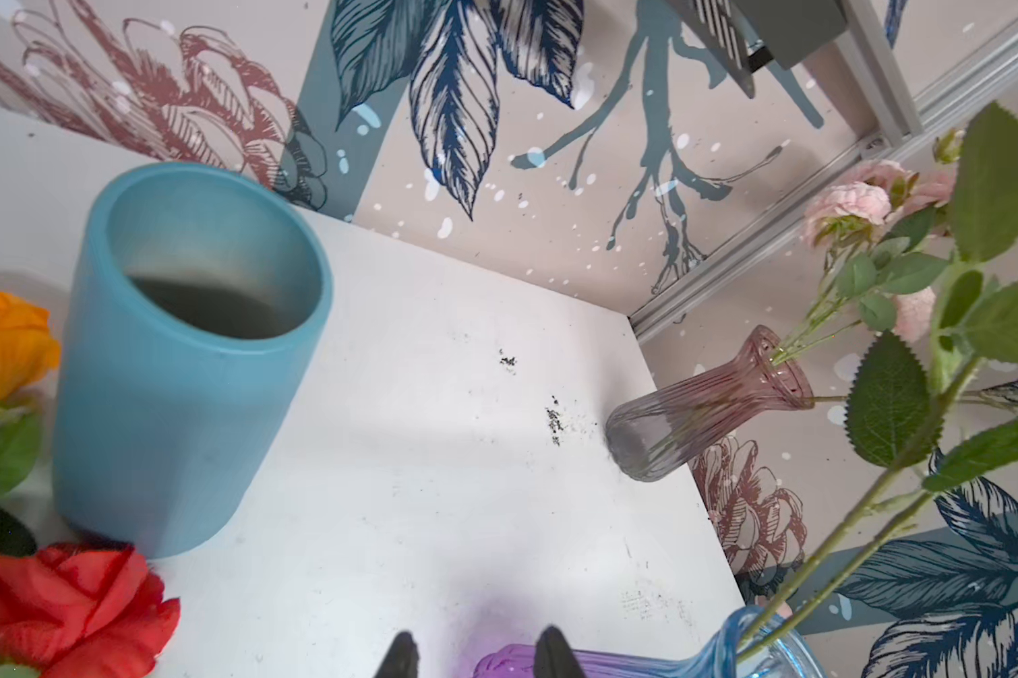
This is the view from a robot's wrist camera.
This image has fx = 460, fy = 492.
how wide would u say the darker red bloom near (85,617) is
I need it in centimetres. 7.2
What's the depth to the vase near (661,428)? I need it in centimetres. 56.7
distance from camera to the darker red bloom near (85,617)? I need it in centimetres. 20.8
